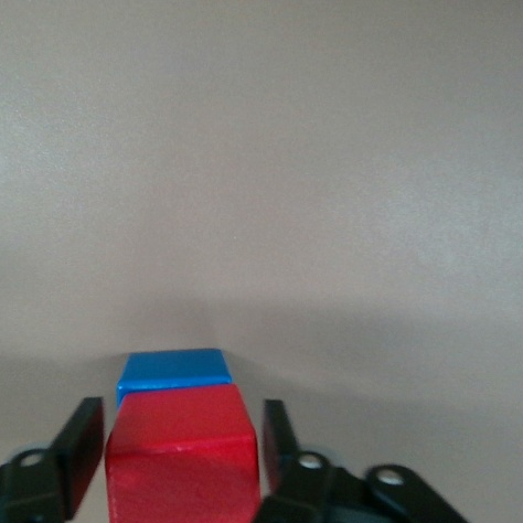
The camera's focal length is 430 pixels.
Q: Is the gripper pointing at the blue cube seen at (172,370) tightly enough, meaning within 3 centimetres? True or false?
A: True
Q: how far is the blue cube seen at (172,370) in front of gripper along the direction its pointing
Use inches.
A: 1.2 inches
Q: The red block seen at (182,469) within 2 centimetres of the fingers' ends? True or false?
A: False
